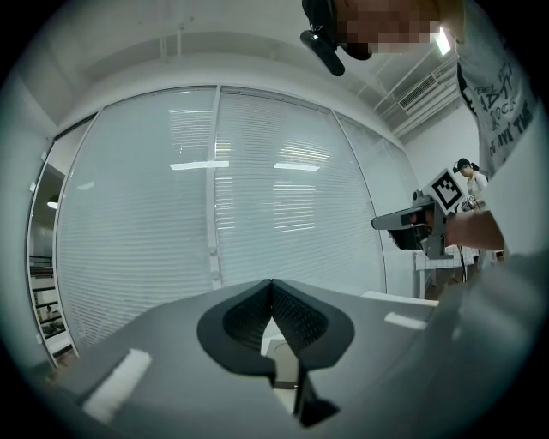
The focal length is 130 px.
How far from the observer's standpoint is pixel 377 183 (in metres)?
0.942

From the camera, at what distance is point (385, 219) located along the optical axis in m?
0.188

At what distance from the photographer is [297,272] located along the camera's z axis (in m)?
0.571

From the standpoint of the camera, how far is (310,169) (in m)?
0.751

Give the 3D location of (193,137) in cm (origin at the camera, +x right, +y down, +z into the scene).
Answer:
(-44.3, -44.0, 57.6)

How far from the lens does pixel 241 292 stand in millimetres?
82

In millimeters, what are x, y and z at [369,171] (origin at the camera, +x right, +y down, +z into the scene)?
(844, -408, 949)

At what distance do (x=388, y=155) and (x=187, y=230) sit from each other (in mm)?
2114

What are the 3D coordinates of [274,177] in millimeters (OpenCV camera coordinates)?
(6, -207, 659)

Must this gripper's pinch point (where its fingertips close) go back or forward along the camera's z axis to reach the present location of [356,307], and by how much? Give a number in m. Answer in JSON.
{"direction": "back", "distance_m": 0.054}

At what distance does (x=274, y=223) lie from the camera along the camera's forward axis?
0.598m

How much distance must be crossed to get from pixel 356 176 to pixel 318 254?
0.714 metres

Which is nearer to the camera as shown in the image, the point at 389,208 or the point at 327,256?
the point at 327,256

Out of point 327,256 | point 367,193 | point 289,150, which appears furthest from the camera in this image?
point 367,193

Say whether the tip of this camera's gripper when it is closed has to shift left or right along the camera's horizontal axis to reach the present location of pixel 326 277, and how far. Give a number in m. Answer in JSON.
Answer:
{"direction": "right", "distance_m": 0.266}

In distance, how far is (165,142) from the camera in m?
0.519

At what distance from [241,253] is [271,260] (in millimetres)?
135

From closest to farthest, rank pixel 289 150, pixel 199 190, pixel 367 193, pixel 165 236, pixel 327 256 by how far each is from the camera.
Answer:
pixel 165 236, pixel 199 190, pixel 327 256, pixel 289 150, pixel 367 193

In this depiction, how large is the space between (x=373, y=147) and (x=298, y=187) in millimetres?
1277

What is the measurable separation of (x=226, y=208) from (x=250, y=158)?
0.308 m

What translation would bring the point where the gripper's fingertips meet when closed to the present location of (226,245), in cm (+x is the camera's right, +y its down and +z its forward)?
(-20.5, 6.5, 39.8)

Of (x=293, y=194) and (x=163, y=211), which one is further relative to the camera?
(x=293, y=194)

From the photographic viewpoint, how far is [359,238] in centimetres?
73.9

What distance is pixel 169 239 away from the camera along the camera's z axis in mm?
434

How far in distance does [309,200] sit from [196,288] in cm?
67.5

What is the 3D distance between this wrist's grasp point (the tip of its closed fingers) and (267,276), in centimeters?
46.5

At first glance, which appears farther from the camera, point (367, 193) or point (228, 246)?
point (367, 193)
